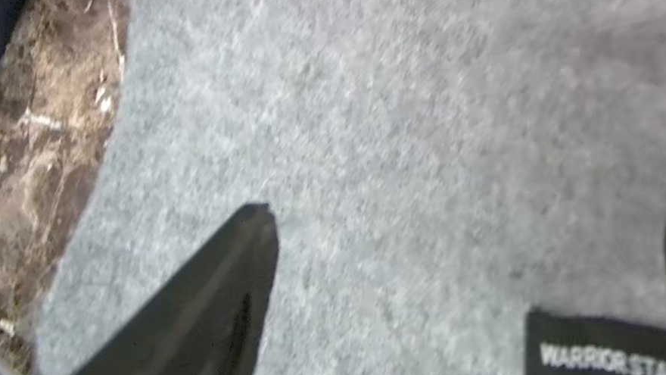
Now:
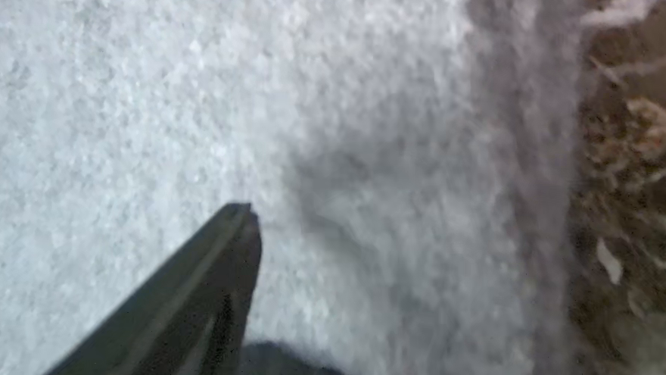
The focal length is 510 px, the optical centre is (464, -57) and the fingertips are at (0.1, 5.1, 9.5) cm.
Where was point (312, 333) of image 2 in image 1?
[645, 306]
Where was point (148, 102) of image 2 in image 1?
[494, 110]
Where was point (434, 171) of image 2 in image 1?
out of view
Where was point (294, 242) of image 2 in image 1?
[645, 230]
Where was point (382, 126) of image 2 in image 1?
out of view
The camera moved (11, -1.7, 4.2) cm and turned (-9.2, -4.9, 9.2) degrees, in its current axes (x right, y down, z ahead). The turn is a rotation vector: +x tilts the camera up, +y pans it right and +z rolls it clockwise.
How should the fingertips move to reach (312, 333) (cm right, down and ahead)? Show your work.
Same point in image 1: (645, 306)
Lens distortion: small
Corrected for the turn = (645, 306) rotated by (9.2, 4.9, -9.2) degrees = (724, 171)
Parallax in x = 724 − 312 = 412 px
Pixels from centre = 724 − 464 = 260 px
Depth = (focal length × move right − pixels from centre × move ahead) ÷ parallax = (510 × 11 − 260 × 4.2) ÷ 412 = (5610 − 1092) ÷ 412 = 4518 ÷ 412 = 11.0 cm
Right of the camera ≈ -3.3 cm
Down from the camera ≈ 7.9 cm
From the fingertips = (right, down, depth) − fingertips = (-3.3, 7.9, 11.0) − (0.1, 5.1, 9.5) = (-3.4, 2.8, 1.5) cm
Between the fingers? no
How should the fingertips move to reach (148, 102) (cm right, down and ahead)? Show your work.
Same point in image 1: (494, 110)
Lens distortion: small
Corrected for the turn = (494, 110) rotated by (9.2, 4.9, -9.2) degrees = (555, 15)
Parallax in x = 555 − 148 = 407 px
Pixels from centre = 555 − 464 = 91 px
Depth = (focal length × move right − pixels from centre × move ahead) ÷ parallax = (510 × 11 − 91 × 4.2) ÷ 407 = (5610 − 382.2) ÷ 407 = 5227.8 ÷ 407 = 12.8 cm
Right of the camera ≈ -7.9 cm
Down from the camera ≈ 3.8 cm
From the fingertips = (right, down, depth) − fingertips = (-7.9, 3.8, 12.8) − (0.1, 5.1, 9.5) = (-8.0, -1.3, 3.3) cm
Between the fingers? no
